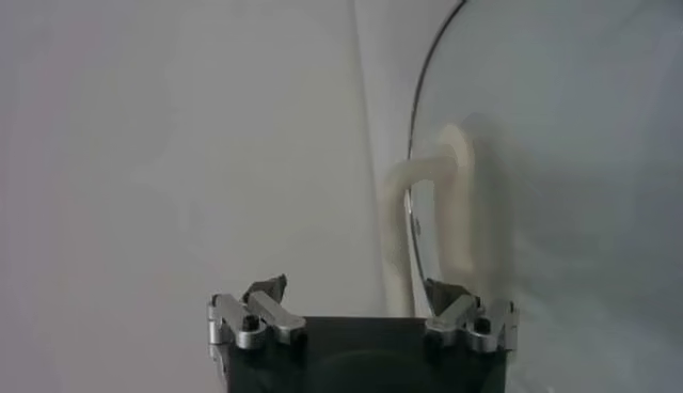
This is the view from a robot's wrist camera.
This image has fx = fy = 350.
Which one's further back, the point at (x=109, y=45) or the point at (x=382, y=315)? The point at (x=382, y=315)
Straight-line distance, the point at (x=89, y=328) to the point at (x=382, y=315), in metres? 0.441 meters
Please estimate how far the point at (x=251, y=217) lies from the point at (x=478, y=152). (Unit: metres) 0.356 meters
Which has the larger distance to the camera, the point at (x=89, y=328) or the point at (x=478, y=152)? The point at (x=89, y=328)
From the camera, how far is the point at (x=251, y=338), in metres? 0.141 meters
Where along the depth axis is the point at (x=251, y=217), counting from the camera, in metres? 0.510 meters
